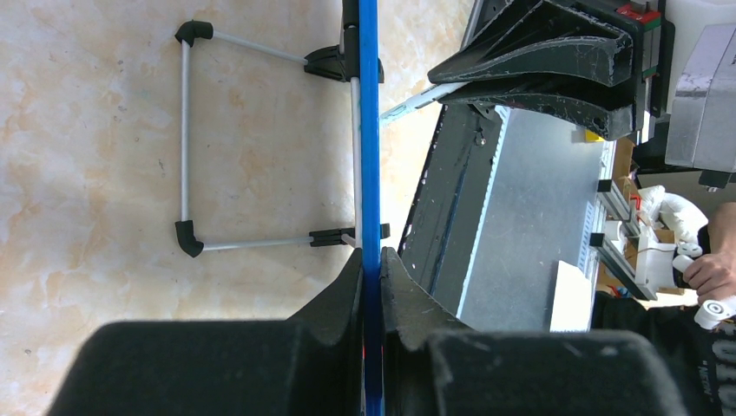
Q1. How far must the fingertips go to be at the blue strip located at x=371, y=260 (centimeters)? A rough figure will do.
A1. Close to 3 centimeters.

